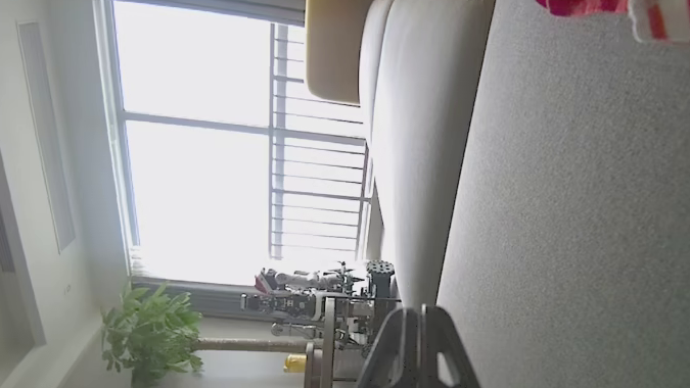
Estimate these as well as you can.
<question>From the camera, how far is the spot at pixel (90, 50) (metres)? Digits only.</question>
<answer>3.07</answer>
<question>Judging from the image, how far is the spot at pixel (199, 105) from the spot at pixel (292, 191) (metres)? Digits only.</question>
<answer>0.78</answer>
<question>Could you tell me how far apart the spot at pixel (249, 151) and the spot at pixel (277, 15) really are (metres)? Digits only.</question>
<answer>0.88</answer>
